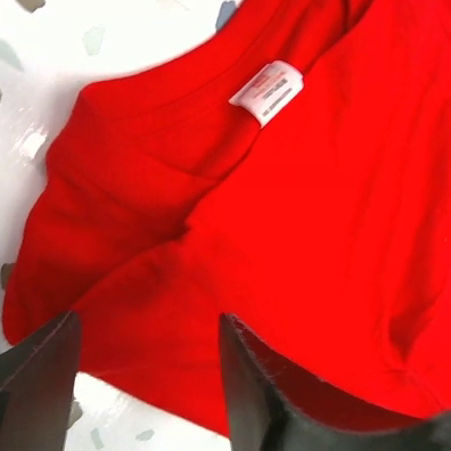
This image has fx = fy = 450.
### Relative to the red cloth located at (359, 227), which way is the small white neck label in the photo: right or left?
left

### Which way does the small white neck label have to go in the picture to reach the red cloth located at (359, 227)? Up or down?
down

### I need to know whether the small white neck label is too wide for fingers that open to 1 centimetre. Is it? (yes/no)
yes

